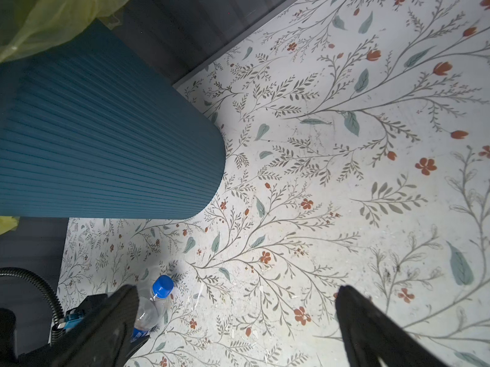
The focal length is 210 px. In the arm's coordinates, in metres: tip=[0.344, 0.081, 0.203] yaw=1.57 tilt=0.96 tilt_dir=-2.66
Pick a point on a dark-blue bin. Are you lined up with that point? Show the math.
Dark-blue bin: at (83, 139)
Where the gripper would land if lowered vertically: (322, 272)
Gap right in the picture ≈ -0.143 m
Gap up in the picture ≈ 0.108 m
Picture right, in the arm's axes = (cos(yaw), sin(yaw)) = (cos(1.57), sin(1.57)) = (0.001, 1.000)
Picture up, in the arm's axes = (-sin(yaw), cos(yaw)) = (-1.000, 0.001)
Move = gap right * picture right + gap up * picture up = -0.143 * (0.001, 1.000) + 0.108 * (-1.000, 0.001) = (-0.108, -0.143) m
Goal = tip + move = (0.344, 0.081) + (-0.108, -0.143) = (0.236, -0.062) m
Length of the move = sqrt((-0.108)^2 + (-0.143)^2) = 0.179 m
Lined up (within 0.02 m)? 0.179 >= 0.02, so no
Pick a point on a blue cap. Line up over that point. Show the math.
Blue cap: at (163, 286)
Where the gripper would land if lowered vertically: (322, 272)
Gap right in the picture ≈ -0.241 m
Gap up in the picture ≈ -0.024 m
Picture right, in the arm's axes = (cos(yaw), sin(yaw)) = (cos(1.57), sin(1.57)) = (0.001, 1.000)
Picture up, in the arm's axes = (-sin(yaw), cos(yaw)) = (-1.000, 0.001)
Move = gap right * picture right + gap up * picture up = -0.241 * (0.001, 1.000) + (-0.024) * (-1.000, 0.001) = (0.024, -0.241) m
Goal = tip + move = (0.344, 0.081) + (0.024, -0.241) = (0.368, -0.160) m
Length of the move = sqrt(0.024^2 + (-0.241)^2) = 0.242 m
Lined up before moving (within 0.02 m)? 0.242 >= 0.02, so no
